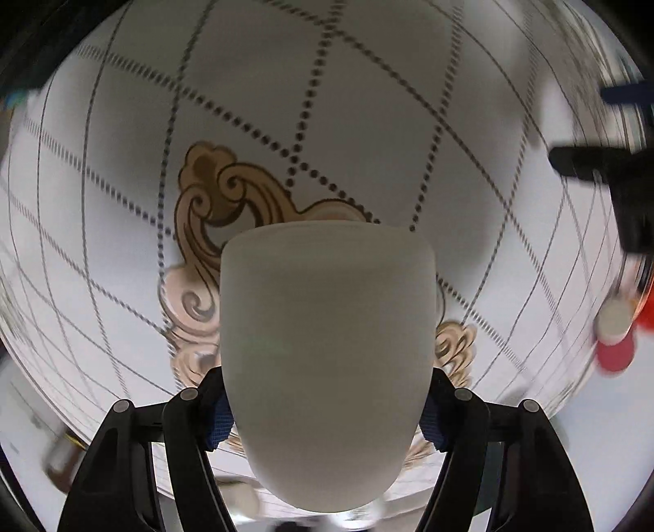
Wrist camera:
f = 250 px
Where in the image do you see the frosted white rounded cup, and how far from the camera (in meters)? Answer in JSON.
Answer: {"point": [326, 360], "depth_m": 0.07}
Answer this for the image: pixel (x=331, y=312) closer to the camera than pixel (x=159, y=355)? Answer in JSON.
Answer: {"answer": true}
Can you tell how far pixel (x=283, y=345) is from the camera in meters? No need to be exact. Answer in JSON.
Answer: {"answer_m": 0.07}
